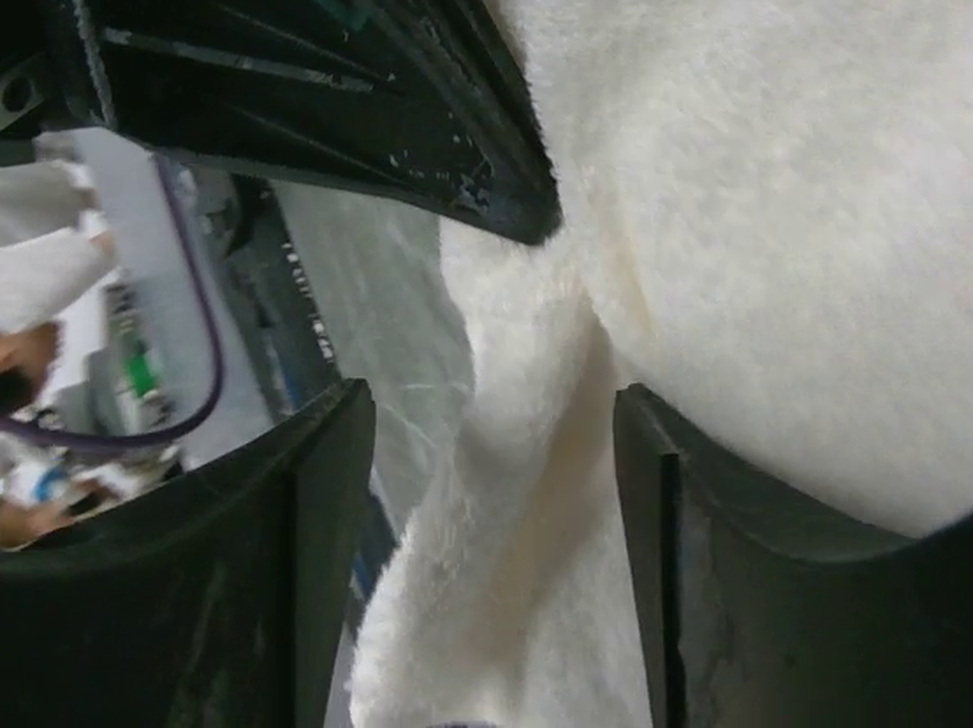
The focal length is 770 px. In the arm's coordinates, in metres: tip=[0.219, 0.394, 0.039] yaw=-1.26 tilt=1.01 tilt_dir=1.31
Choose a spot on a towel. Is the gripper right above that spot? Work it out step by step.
Towel: pixel (896, 90)
Going straight down, the gripper lands at: (494, 398)
Error right in the picture: about 0.064 m
Error up in the picture: about 0.064 m
Picture right, in the arm's axes = (cos(yaw), sin(yaw)) = (cos(-1.26), sin(-1.26)) = (0.306, -0.952)
Picture up, in the arm's axes = (-sin(yaw), cos(yaw)) = (0.952, 0.306)
Move = error right * picture right + error up * picture up = 0.064 * (0.306, -0.952) + 0.064 * (0.952, 0.306) = (0.081, -0.041) m
Goal = tip + move = (0.219, 0.394) + (0.081, -0.041) = (0.300, 0.353) m
Length of the move = sqrt(0.081^2 + (-0.041)^2) = 0.091 m
Lined up (within 0.02 m)? 0.091 >= 0.02, so no
